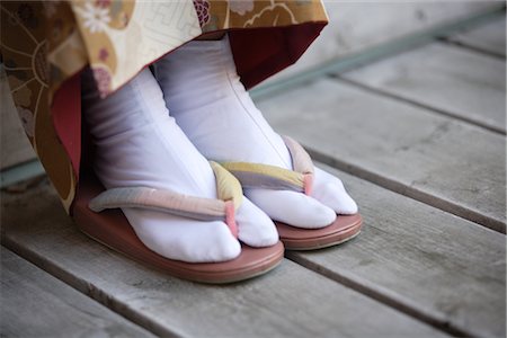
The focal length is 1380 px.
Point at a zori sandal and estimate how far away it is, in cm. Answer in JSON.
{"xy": [127, 243], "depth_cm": 124.0}
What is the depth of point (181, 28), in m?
1.210
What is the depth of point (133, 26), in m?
1.155
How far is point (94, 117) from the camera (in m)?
1.247
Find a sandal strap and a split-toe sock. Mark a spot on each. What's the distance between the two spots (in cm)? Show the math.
Sandal strap: pixel (179, 201), depth ≈ 120.2 cm
Split-toe sock: pixel (239, 131), depth ≈ 127.7 cm
Difference across the image ≈ 8.1 cm
Depth difference = 127.7 - 120.2 = 7.5 cm
Total distance = √(difference across the image² + depth difference²) = √(8.1² + 7.5²) = 11.0 cm
